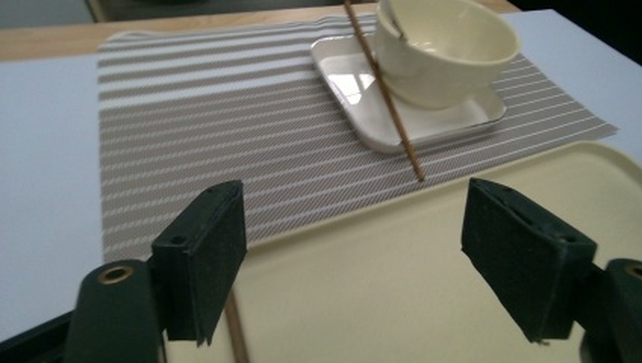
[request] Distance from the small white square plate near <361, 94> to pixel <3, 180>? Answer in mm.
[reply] roughly 270 millimeters
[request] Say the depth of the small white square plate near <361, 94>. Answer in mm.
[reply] roughly 302 millimeters
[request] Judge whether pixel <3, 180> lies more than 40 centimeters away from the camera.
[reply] no
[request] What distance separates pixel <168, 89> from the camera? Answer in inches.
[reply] roughly 11.1 inches
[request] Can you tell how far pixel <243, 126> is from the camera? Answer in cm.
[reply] roughly 26.4 centimeters
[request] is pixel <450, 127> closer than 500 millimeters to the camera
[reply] yes
